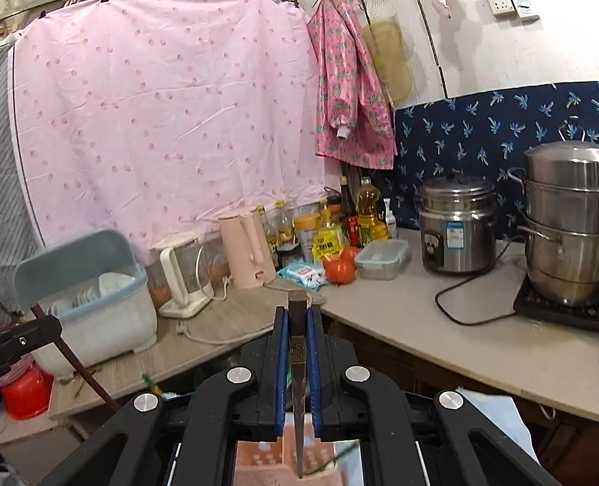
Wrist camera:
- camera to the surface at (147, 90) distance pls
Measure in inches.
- 31.6 in
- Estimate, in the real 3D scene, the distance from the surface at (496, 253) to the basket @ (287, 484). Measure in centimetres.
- 94.2 cm
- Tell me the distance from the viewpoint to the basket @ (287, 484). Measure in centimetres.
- 27.9 cm
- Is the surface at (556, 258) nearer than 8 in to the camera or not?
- No
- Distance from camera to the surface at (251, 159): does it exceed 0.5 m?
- Yes
